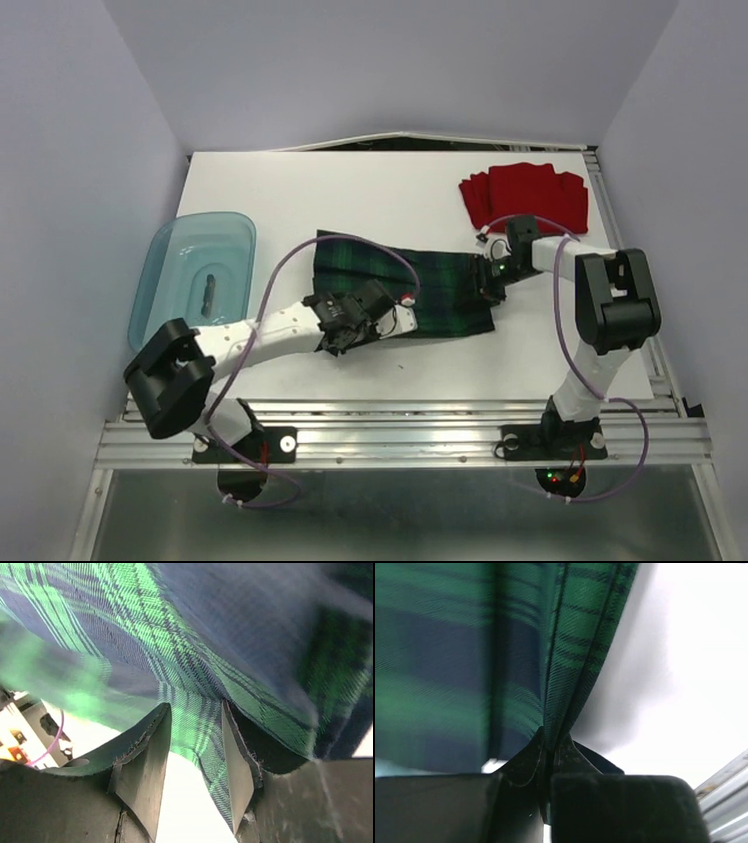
* **range to the plaid hem at column 206, row 712:** 15.0 cm
